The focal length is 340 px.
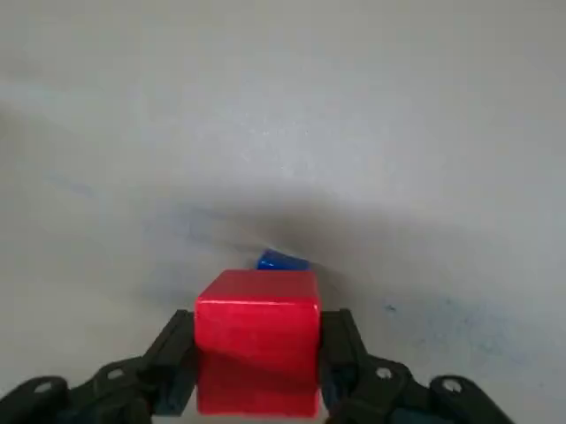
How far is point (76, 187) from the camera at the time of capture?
24.2 centimetres

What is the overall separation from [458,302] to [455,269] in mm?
23

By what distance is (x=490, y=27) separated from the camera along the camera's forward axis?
22.1cm

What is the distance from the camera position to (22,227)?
9.68 inches

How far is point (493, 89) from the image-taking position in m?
0.22

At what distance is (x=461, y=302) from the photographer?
23.6 cm

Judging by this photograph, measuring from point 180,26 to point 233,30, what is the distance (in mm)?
37

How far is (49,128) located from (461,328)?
321 millimetres

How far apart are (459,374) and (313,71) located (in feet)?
0.77

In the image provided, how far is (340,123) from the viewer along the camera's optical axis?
0.23 meters

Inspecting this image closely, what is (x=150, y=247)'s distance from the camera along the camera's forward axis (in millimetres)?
243

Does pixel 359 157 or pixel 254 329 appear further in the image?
pixel 359 157

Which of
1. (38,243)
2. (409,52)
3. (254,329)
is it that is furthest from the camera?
(38,243)

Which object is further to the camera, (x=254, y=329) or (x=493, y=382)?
(x=493, y=382)

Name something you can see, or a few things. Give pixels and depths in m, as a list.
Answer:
- blue wooden cube (283, 262): 0.220 m
- red wooden cube (256, 352): 0.122 m

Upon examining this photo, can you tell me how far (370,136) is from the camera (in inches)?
9.04

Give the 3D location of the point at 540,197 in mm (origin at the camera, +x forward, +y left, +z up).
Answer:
(228, -171, 12)

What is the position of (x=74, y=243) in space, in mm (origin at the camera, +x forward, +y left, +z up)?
(245, 152, -20)
